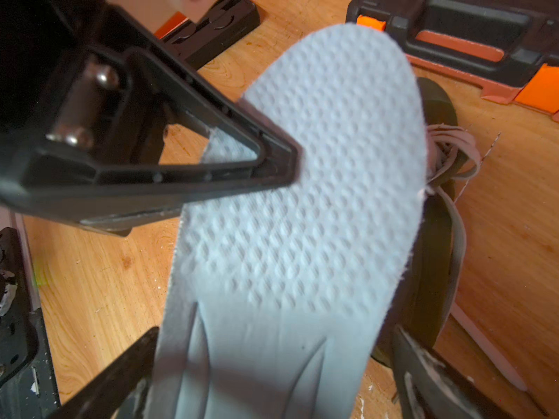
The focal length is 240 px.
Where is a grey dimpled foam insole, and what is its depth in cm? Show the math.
Location: (291, 259)
Endpoints: (183, 208), (409, 251)
Span in pixels = √((409 − 183)² + (251 − 208)²) = 230 px
Real span ≈ 8.1 cm
Depth = focal length × real span / span in pixels = 240 × 8.1 / 230 = 8.5 cm
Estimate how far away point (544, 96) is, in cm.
22.6
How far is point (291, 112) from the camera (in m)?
0.094
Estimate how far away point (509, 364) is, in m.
0.180
